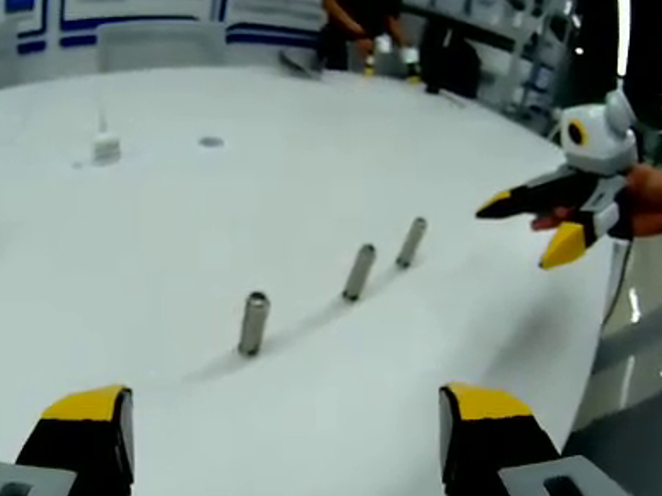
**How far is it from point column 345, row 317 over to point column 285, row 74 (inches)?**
39.9 in

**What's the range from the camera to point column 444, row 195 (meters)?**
0.574 m

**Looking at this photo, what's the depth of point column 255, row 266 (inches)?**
13.0 in

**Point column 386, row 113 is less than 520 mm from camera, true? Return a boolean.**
false

